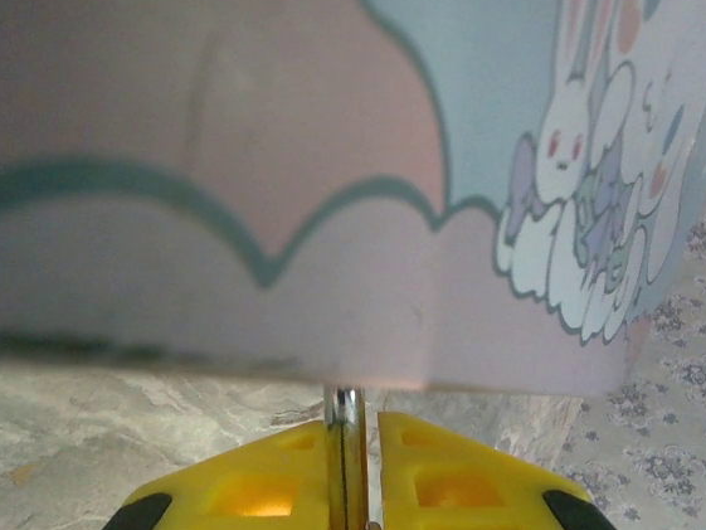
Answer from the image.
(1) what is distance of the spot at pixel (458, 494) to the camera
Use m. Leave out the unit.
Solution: 0.070
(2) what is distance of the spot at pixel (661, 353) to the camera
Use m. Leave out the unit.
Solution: 0.603
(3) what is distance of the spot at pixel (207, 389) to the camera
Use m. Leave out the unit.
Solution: 0.122
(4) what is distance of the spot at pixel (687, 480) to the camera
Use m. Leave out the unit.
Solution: 0.541
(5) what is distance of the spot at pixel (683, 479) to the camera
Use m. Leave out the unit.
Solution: 0.543
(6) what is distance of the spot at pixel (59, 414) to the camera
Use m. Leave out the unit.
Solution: 0.095
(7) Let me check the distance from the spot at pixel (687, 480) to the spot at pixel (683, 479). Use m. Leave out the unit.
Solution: 0.003
